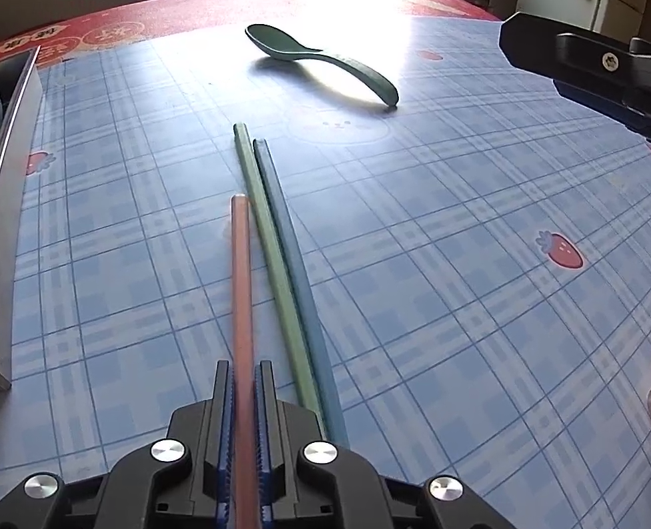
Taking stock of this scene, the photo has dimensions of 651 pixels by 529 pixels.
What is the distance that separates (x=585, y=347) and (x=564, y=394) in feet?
0.099

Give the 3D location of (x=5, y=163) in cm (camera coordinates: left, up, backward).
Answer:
(14.9, 5.0, -14.7)

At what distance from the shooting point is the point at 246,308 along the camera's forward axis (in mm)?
145

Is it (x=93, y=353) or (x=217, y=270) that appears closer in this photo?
(x=93, y=353)

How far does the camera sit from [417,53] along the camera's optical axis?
0.355 meters

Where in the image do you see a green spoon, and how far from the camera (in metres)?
[319, 57], 0.278 metres

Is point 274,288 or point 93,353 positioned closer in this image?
point 93,353

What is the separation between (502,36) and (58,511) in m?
0.167

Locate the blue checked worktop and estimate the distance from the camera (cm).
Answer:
(445, 257), 18.0 cm

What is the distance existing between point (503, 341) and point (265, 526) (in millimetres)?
122

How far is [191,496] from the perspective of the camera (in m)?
0.066

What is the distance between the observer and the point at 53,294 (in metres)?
0.140

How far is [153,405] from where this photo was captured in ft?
0.393

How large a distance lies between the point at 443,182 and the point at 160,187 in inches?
5.87

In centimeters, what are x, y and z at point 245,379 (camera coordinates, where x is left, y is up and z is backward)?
(2.5, -3.7, -12.7)

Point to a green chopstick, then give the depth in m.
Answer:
(269,237), 0.168 m

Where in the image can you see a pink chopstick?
(242,290)

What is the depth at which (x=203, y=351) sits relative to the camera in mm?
136

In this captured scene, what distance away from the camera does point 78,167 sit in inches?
7.67

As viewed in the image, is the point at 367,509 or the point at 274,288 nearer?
the point at 367,509

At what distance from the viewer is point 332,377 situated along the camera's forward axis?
5.25 inches

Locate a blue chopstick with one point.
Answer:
[299,283]
